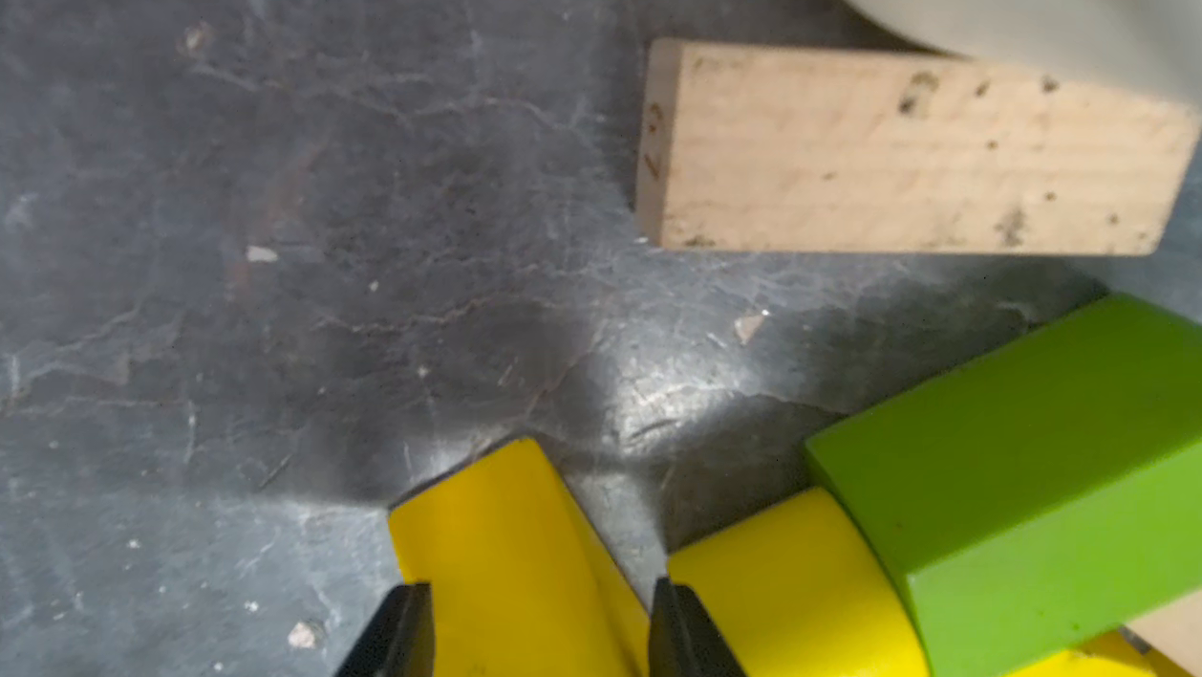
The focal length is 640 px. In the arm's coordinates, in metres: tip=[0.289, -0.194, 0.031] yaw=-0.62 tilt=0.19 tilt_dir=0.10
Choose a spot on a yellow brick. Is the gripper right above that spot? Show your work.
Yellow brick: pixel (503, 530)
Spot straight below the gripper: (534, 624)
Gap right in the image ≈ -0.003 m
Gap up in the image ≈ 0.010 m
Image right, in the arm's axes = (cos(yaw), sin(yaw)) = (cos(-0.62), sin(-0.62)) = (0.814, -0.581)
Image up, in the arm's axes = (-sin(yaw), cos(yaw)) = (0.581, 0.814)
Move = gap right · image right + gap up · image up = -0.003 · (0.814, -0.581) + 0.010 · (0.581, 0.814) = (0.003, 0.010) m
New position = tip + move = (0.289, -0.194) + (0.003, 0.010) = (0.292, -0.184) m
Length of the move = √(0.003² + 0.010²) = 0.010 m
Lined up (within 0.02 m)? 0.010 < 0.02, so yes
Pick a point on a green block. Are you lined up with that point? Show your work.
Green block: pixel (1078, 480)
Spot straight below the gripper: (534, 624)
Gap right in the image ≈ 0.074 m
Gap up in the image ≈ 0.023 m
Image right, in the arm's axes = (cos(yaw), sin(yaw)) = (cos(-0.62), sin(-0.62)) = (0.814, -0.581)
Image up, in the arm's axes = (-sin(yaw), cos(yaw)) = (0.581, 0.814)
Move = gap right · image right + gap up · image up = 0.074 · (0.814, -0.581) + 0.023 · (0.581, 0.814) = (0.074, -0.024) m
New position = tip + move = (0.289, -0.194) + (0.074, -0.024) = (0.363, -0.218) m
Length of the move = √(0.074² + (-0.024)²) = 0.078 m
Lined up (within 0.02 m)? 0.078 ≥ 0.02, so no
